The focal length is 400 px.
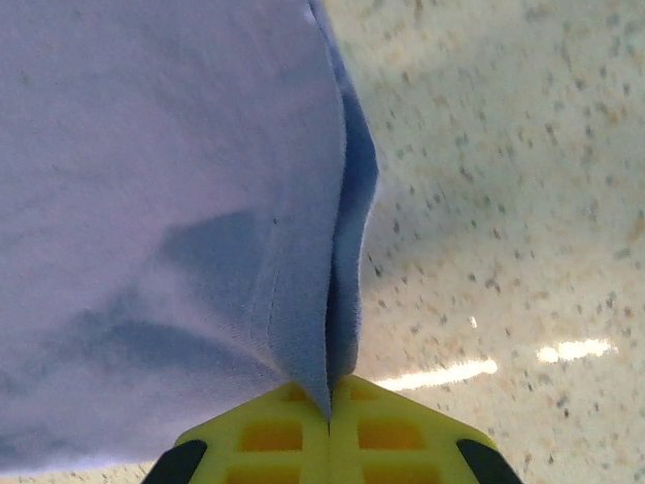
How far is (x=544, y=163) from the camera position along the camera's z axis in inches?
4.65

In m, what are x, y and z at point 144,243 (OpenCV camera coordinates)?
(-0.074, 0.001, 0.167)

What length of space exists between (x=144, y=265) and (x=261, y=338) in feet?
0.20

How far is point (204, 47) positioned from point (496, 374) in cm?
15.2

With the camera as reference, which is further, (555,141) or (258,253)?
(258,253)

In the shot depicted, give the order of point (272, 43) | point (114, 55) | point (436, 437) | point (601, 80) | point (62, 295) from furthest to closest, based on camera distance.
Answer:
point (62, 295) → point (114, 55) → point (272, 43) → point (601, 80) → point (436, 437)

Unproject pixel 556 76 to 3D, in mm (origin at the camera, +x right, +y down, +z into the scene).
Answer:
(66, -47, 113)

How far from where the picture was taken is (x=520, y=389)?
0.434ft

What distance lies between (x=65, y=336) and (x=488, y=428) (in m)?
0.19

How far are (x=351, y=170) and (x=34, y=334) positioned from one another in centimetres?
17.5

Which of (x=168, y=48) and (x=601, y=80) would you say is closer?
(x=601, y=80)

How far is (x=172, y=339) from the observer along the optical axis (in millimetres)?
171

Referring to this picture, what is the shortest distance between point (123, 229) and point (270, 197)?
7.0cm

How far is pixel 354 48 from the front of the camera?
12.9cm

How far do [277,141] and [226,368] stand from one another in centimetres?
9.3

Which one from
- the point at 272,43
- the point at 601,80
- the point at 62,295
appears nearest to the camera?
the point at 601,80

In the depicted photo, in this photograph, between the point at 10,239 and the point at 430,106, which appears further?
the point at 10,239

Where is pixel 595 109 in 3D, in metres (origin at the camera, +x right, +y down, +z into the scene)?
(0.076, -0.037, 0.112)

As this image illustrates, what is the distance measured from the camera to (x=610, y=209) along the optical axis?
0.377 ft

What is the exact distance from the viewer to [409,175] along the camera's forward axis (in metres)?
0.13

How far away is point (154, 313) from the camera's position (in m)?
0.17

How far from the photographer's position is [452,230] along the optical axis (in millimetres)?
130

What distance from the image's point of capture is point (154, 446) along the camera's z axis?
0.611ft
